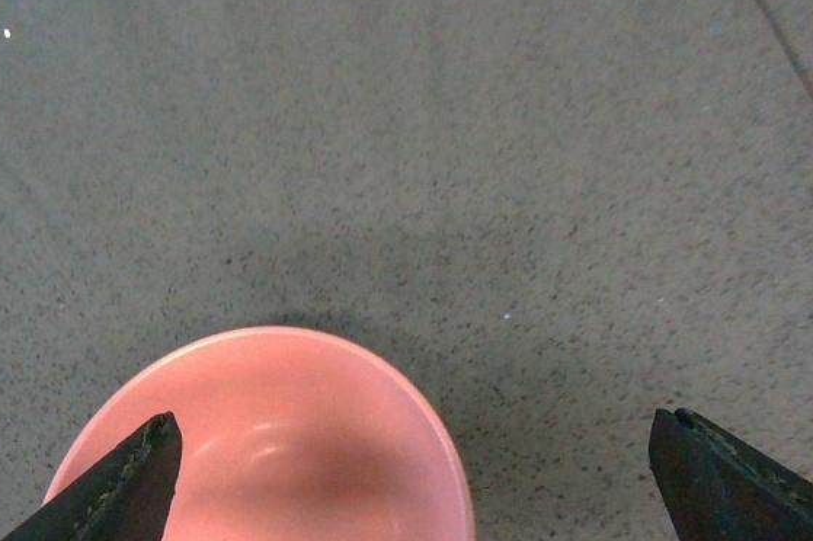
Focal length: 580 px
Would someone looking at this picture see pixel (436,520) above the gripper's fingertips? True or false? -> False.
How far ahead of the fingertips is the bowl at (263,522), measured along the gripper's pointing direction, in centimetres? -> Still 8.0 cm.
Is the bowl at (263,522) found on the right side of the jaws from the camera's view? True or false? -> false
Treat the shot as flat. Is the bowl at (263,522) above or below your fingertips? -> The bowl at (263,522) appears below the fingertips in the shot.
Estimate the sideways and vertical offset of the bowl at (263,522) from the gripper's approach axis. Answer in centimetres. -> It's 4.3 cm to the left and 12.7 cm down in the gripper's frame.
